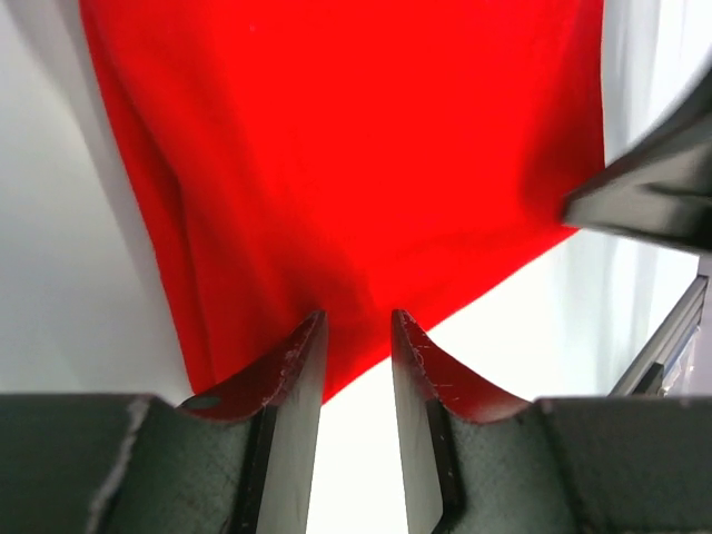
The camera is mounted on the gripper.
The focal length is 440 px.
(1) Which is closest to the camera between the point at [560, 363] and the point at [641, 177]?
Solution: The point at [641, 177]
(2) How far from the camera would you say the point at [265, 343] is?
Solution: 13.7 cm
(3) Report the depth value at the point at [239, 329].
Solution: 13.1 cm
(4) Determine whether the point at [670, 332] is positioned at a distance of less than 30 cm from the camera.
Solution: No
